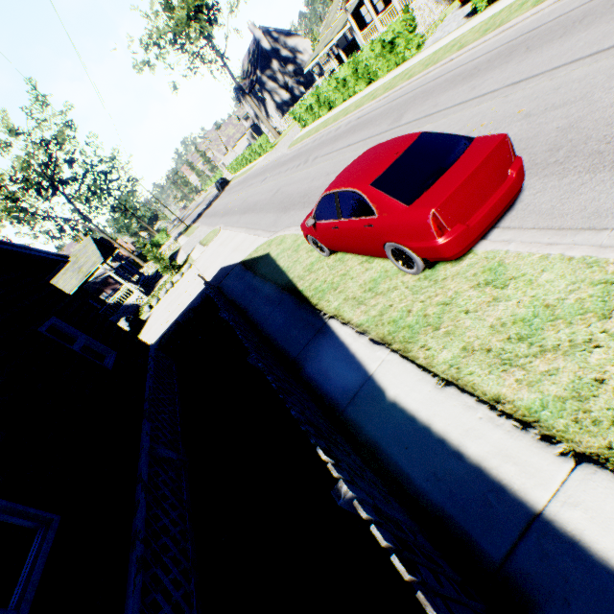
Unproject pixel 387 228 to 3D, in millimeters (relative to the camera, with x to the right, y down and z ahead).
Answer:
(1192, -1163, 4566)

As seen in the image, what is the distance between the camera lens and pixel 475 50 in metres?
10.5

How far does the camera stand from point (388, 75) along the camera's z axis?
17.5 m

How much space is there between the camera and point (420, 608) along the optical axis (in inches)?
98.7

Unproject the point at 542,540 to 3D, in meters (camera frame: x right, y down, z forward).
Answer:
(1.71, 1.69, 2.23)

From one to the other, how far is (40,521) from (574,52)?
456 inches

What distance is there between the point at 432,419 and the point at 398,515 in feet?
3.65

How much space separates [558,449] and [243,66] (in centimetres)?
6682

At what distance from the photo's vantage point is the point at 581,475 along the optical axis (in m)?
2.30

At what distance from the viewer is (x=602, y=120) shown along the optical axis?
4.55 metres

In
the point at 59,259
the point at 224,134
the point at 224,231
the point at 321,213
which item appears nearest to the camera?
the point at 321,213

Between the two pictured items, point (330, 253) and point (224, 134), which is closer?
point (330, 253)

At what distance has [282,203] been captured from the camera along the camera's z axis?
15086mm

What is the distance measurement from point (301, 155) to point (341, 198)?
1711 centimetres

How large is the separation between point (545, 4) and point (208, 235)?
2275cm

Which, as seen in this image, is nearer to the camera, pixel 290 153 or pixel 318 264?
pixel 318 264

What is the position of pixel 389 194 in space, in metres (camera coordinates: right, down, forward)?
(1.18, -1.61, 4.38)

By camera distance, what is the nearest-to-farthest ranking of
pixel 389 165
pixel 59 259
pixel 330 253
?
pixel 389 165 → pixel 330 253 → pixel 59 259

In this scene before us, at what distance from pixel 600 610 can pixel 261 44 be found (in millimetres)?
58690

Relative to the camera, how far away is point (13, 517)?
3.20m

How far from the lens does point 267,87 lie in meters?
46.4

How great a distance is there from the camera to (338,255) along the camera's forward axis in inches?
287

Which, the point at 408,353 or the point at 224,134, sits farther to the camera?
the point at 224,134
